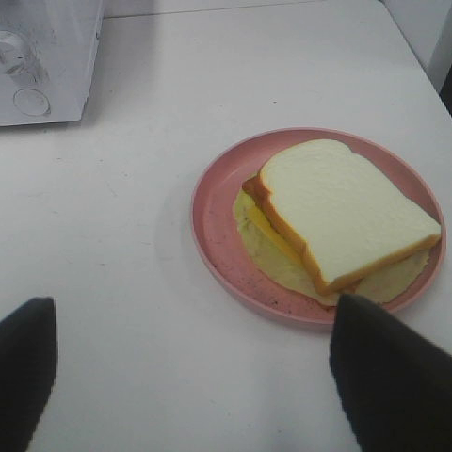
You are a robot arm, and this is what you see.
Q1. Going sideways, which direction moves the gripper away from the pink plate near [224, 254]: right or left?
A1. left

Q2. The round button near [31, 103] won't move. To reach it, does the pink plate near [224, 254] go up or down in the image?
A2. up

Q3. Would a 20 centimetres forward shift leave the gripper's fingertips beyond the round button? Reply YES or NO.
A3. NO

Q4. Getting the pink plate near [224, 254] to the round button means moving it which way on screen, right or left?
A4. left

